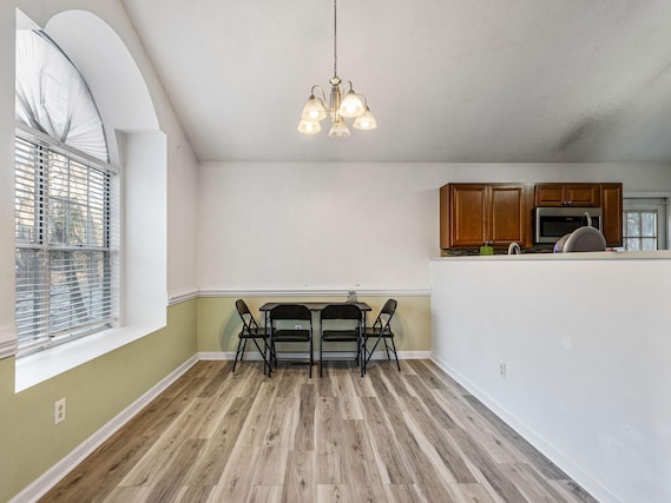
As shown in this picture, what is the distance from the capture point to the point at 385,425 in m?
2.46

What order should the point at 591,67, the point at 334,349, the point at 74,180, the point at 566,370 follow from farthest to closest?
the point at 334,349 → the point at 591,67 → the point at 74,180 → the point at 566,370

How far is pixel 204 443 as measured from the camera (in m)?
2.18

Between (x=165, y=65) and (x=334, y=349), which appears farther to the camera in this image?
(x=334, y=349)

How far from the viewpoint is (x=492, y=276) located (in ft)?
9.32

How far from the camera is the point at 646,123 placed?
3.71 metres

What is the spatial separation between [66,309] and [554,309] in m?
3.39

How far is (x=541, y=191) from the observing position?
3.95 metres

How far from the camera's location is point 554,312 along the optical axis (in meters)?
2.12

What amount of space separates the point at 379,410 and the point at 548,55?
130 inches

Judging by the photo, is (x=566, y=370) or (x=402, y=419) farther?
(x=402, y=419)

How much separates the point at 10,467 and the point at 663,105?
5799 mm

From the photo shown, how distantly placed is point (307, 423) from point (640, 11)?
13.2 feet

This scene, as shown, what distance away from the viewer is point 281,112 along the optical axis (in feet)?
11.0

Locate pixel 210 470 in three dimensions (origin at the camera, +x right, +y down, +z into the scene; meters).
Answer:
(-0.73, 1.27, 1.91)

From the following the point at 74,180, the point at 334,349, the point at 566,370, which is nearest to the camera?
the point at 566,370

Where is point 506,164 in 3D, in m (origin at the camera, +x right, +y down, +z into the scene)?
(2.13, -1.09, 4.26)

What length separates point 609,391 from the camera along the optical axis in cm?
173

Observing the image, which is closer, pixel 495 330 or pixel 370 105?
pixel 495 330

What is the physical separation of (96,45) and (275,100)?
1443 millimetres

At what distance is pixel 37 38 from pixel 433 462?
384 cm

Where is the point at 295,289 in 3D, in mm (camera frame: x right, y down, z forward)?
(-501, 466, 4085)

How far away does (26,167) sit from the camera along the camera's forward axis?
80.9 inches
